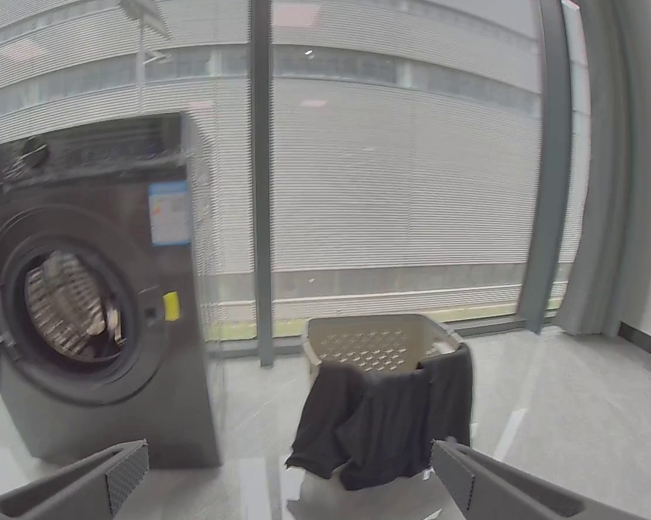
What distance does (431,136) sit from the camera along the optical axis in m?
1.280

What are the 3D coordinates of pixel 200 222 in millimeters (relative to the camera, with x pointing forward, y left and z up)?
(581, 248, 80)

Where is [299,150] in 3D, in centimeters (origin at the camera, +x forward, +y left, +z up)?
(115.8, 9.5, 42.8)

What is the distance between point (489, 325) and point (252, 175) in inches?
54.79

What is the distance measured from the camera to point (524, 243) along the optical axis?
156.1 cm

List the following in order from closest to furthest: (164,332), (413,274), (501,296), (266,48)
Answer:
(164,332) < (266,48) < (413,274) < (501,296)

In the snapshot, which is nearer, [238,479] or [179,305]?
[179,305]

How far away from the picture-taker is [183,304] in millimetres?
532

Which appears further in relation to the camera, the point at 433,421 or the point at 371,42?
the point at 371,42

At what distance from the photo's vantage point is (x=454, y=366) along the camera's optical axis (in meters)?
0.623

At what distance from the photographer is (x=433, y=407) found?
1.986ft

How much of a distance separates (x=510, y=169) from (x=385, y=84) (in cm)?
76.9

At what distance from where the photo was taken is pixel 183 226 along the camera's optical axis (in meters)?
0.501

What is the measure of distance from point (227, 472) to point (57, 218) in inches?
28.25

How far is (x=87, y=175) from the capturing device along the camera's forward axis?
42.6 cm

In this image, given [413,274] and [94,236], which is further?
[413,274]

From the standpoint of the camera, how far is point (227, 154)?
3.536 feet

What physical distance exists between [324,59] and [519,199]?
3.843 ft

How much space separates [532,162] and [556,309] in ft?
2.941

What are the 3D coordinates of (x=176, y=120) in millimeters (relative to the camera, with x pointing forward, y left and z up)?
(458, 245, 244)

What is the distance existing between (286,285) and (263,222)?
0.337m

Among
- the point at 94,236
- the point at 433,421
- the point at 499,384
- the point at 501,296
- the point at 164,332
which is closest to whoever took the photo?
the point at 94,236

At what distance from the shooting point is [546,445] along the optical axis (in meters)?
0.748
